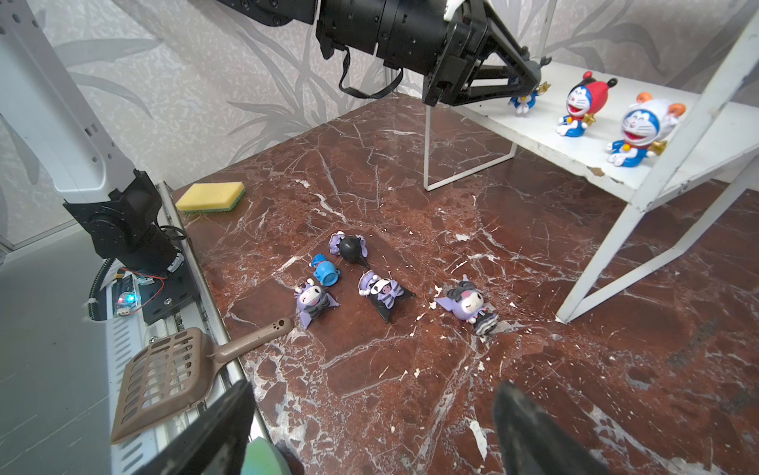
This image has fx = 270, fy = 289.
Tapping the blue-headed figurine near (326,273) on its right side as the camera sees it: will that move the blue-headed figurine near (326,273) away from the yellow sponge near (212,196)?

No

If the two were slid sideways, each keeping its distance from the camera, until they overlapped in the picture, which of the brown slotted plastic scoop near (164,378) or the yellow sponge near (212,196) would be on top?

The brown slotted plastic scoop

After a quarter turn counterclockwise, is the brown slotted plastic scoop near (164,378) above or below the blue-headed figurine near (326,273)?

Below

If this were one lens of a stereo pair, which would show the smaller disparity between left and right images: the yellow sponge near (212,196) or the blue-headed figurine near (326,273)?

The yellow sponge

